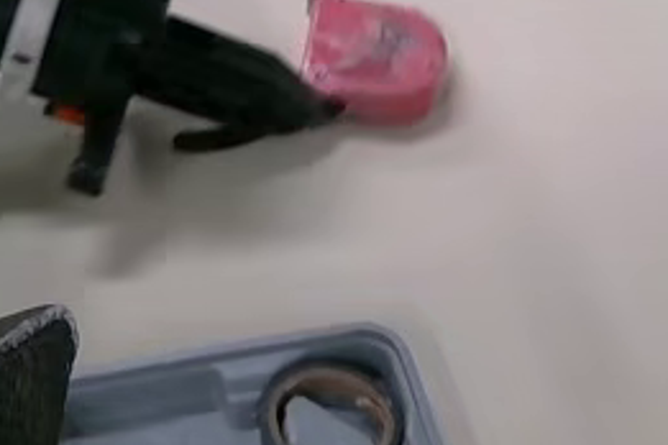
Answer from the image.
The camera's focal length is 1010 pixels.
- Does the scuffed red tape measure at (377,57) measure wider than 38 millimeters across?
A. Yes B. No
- A.
